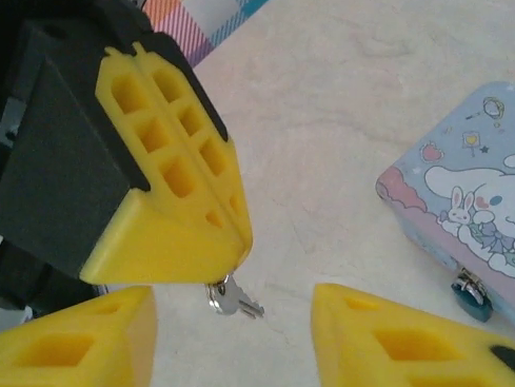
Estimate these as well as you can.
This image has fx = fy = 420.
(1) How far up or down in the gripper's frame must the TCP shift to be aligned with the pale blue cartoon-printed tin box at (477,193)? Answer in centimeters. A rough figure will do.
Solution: 8cm down.
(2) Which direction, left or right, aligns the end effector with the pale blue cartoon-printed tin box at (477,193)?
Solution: Right.
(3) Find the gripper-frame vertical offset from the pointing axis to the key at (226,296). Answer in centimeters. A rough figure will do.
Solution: 2cm down.
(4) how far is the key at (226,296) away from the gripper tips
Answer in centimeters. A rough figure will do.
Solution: 3cm.
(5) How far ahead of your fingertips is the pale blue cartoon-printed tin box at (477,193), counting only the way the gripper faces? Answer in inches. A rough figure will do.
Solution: 7in.
